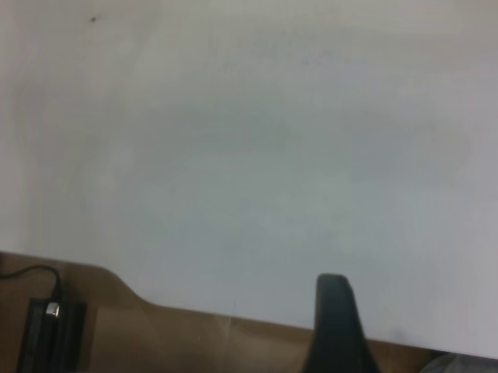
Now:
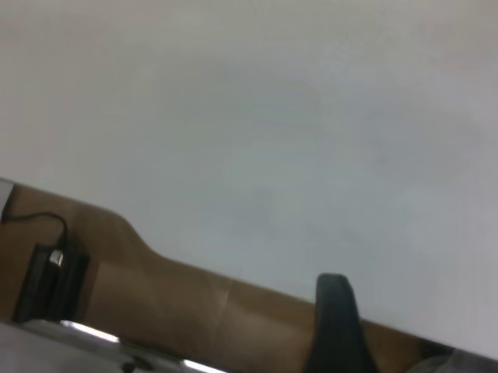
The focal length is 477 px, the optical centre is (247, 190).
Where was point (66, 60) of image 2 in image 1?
[34, 121]
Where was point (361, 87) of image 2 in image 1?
[328, 108]
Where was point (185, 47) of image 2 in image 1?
[151, 91]
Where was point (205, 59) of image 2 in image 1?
[171, 100]
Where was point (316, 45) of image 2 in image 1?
[278, 72]
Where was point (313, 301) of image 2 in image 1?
[310, 327]
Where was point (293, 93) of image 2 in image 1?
[262, 123]
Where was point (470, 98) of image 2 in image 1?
[435, 104]
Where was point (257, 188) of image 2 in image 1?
[240, 222]
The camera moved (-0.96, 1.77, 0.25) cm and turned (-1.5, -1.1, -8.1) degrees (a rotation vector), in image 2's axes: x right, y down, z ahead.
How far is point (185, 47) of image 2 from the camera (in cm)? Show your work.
In image 1: (151, 91)
Lens distortion: small
With the camera's turn undone = (151, 91) rotated by (1.5, 1.1, 8.1) degrees = (176, 66)
Parallax in y = 66 − 47 = 19 px
Pixels from centre = 66 − 190 = -124 px
Depth = (focal length × move down − pixels from centre × move ahead) / parallax = (477 × 1.77 − (-124) × 0.25) / 19 = (844.29 − (-31)) / 19 = 875.29 / 19 = 46.1 cm
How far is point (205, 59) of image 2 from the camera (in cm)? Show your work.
In image 1: (171, 100)
Lens distortion: small
With the camera's turn undone = (171, 100) rotated by (1.5, 1.1, 8.1) degrees = (194, 78)
Parallax in y = 78 − 59 = 19 px
Pixels from centre = 78 − 190 = -112 px
Depth = (focal length × move down − pixels from centre × move ahead) / parallax = (477 × 1.77 − (-112) × 0.25) / 19 = (844.29 − (-28)) / 19 = 872.29 / 19 = 45.9 cm
